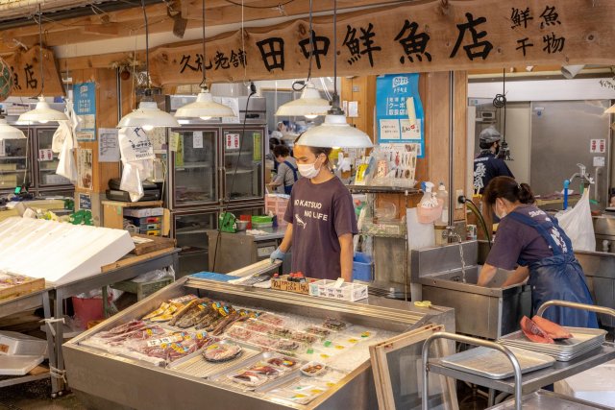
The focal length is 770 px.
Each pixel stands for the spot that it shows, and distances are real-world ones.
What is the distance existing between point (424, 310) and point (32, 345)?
371cm

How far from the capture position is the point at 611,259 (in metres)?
6.52

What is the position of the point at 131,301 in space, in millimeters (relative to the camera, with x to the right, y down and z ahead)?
(-1699, 926, 7379)

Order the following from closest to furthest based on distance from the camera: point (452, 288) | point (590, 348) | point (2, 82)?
point (590, 348) → point (452, 288) → point (2, 82)

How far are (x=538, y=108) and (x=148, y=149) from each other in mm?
6920

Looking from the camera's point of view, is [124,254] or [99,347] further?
[124,254]

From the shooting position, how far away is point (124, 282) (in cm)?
695

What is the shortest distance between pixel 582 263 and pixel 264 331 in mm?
3420

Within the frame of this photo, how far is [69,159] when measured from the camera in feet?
28.3

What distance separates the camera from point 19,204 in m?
8.56

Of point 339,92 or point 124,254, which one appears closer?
point 124,254

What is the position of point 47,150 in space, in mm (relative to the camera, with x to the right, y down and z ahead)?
(-4523, -953, 13328)

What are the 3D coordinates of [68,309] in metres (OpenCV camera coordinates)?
(-2.42, 1.06, 7.78)

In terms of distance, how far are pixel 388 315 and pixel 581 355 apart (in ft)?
3.98

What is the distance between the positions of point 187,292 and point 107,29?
466 cm

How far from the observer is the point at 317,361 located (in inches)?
162

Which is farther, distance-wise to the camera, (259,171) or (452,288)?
(259,171)

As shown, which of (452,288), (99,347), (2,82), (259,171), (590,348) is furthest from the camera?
(259,171)

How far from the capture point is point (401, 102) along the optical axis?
6703mm

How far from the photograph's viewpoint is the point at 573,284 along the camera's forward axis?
5.28 m

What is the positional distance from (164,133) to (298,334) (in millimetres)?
5770

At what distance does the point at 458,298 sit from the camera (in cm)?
576

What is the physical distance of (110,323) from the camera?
16.1 ft
